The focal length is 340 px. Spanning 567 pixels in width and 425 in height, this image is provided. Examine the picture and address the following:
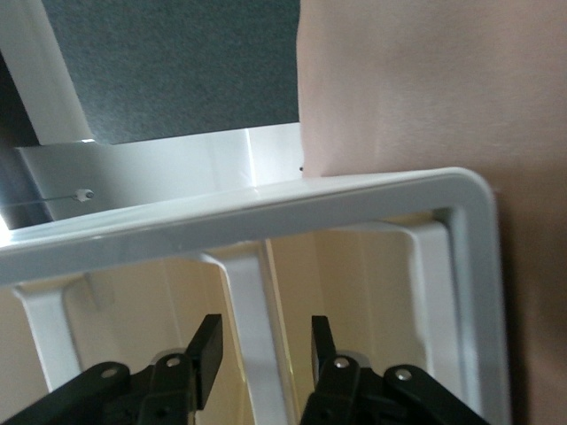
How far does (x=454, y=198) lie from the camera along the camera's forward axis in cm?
11.5

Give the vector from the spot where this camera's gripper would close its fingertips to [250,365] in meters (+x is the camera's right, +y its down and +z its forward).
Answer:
(-0.002, -0.010, -0.045)

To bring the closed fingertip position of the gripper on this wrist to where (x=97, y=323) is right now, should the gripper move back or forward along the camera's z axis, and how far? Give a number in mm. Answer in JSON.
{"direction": "back", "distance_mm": 35}

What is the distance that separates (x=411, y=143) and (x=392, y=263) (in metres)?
0.07

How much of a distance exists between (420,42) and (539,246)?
0.11m

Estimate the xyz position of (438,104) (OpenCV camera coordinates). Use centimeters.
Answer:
(6.9, -5.1, 15.5)

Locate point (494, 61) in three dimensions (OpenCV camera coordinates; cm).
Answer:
(7.2, -5.4, 11.8)

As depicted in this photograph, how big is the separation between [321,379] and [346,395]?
0.01 meters

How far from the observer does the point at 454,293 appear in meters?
0.12

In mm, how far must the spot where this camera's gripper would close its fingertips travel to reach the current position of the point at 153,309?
66

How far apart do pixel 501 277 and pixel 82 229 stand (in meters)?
0.15

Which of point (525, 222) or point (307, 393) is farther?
point (307, 393)

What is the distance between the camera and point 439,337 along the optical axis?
5.01 inches

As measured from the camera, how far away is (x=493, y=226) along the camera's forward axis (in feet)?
0.39

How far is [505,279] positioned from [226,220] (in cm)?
10.5

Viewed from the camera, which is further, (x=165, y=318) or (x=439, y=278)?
(x=165, y=318)

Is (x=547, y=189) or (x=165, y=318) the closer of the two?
(x=547, y=189)

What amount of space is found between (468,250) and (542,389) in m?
0.05

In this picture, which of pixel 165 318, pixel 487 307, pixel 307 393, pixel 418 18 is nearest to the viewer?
pixel 487 307

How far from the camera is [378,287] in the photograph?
19.0 cm

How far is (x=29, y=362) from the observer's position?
164 mm

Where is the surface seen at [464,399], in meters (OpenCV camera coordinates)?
(0.068, 0.070, 0.129)

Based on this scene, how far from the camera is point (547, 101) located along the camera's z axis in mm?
99

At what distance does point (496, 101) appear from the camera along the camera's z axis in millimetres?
119

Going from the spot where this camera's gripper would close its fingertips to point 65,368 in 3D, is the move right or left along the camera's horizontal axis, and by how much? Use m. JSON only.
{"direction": "left", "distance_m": 0.064}

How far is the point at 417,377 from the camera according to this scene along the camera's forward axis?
0.11 meters

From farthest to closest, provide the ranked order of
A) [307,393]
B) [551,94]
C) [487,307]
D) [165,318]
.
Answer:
[307,393]
[165,318]
[487,307]
[551,94]
